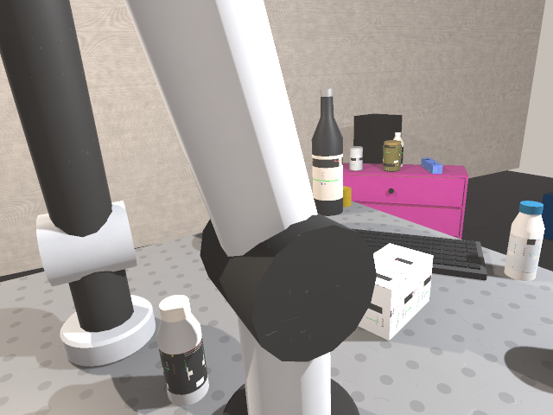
The estimated depth of the bottle near (181, 352) from the camera is 0.368 metres.
Judging by eye, the spot at (170, 14) is 0.177 metres from the camera.
The spot at (86, 252) appears at a camera distance of 0.418 metres.
